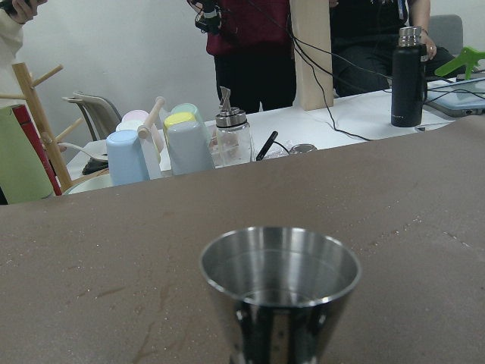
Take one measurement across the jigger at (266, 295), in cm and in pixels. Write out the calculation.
True span ≈ 7.0 cm
Opposite edges: (211, 295), (348, 295)
Apparent span = 348 − 211 = 137 px
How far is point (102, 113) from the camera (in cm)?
130.4
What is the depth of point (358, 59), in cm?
135.2
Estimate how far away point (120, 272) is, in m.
0.34
